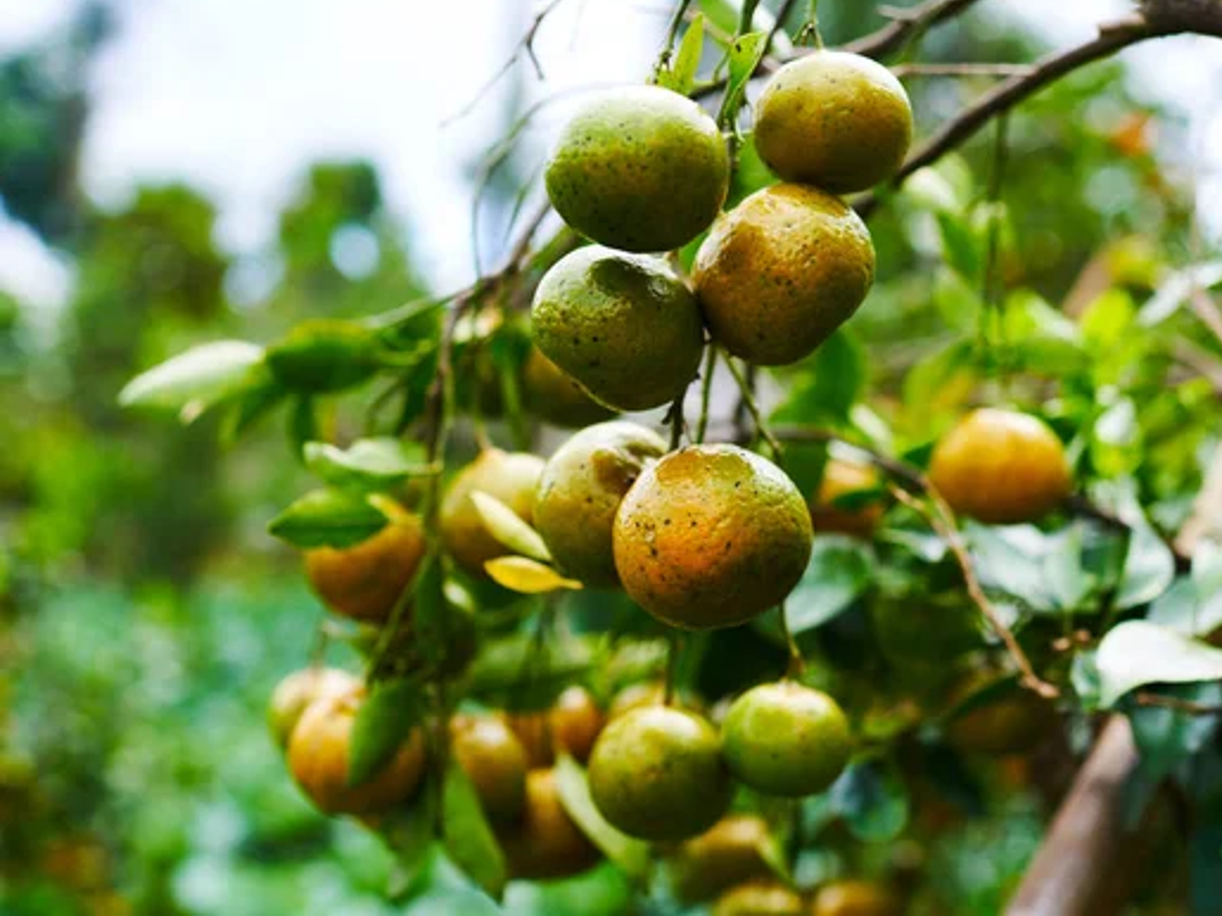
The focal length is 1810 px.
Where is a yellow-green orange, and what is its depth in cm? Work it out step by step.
Pixel: (710, 537)
Edge pixels: (615, 561), (810, 513)
Size in pixels = sqrt((810 - 615)**2 + (561 - 513)**2) = 201 px
True size ~ 5.9 cm
Distance = focal length * true size / size in pixels = 1810 * 5.9 / 201 = 53.1 cm
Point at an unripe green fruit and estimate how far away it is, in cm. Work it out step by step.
Pixel: (660, 774)
Edge pixels: (594, 746), (729, 805)
Size in pixels = sqrt((729 - 594)**2 + (805 - 746)**2) = 147 px
True size ~ 5.1 cm
Distance = focal length * true size / size in pixels = 1810 * 5.1 / 147 = 62.8 cm
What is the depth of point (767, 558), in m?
0.537
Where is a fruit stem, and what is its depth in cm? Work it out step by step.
Pixel: (755, 411)
Edge pixels: (727, 357), (779, 463)
Size in pixels = sqrt((779 - 727)**2 + (463 - 357)**2) = 118 px
True size ~ 3.8 cm
Distance = focal length * true size / size in pixels = 1810 * 3.8 / 118 = 58.3 cm
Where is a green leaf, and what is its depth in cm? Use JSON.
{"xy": [1163, 658], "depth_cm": 62.4}
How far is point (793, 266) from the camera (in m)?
0.529
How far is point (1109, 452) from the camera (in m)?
0.801
